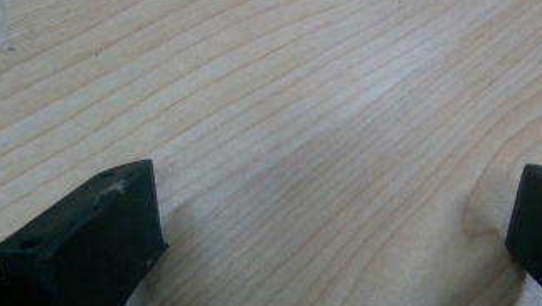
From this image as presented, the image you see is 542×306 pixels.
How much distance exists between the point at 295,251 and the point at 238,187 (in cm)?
2.4

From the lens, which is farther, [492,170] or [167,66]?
[167,66]

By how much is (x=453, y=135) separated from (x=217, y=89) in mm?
74

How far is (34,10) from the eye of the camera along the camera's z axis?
0.140 meters

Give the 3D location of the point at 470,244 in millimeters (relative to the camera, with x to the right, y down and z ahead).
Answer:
(52, 24, 91)

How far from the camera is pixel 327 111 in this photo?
11.2cm

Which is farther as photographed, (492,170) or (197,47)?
(197,47)

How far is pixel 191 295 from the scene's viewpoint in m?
0.091

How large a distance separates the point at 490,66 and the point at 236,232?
0.320 feet

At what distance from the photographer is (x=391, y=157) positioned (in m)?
0.104

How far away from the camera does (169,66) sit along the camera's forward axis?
12.4 centimetres

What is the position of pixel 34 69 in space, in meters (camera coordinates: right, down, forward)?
(-0.078, -0.027, 0.127)

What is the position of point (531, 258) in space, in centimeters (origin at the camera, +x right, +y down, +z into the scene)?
(5.8, 2.3, 7.5)

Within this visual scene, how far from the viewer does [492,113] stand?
0.108 meters

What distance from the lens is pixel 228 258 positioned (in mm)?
95

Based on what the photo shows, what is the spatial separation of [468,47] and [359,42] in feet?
0.122

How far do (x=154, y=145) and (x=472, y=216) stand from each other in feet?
0.304

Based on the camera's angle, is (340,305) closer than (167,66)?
Yes

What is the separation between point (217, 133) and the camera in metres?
0.112

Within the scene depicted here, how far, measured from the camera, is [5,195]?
0.107 metres
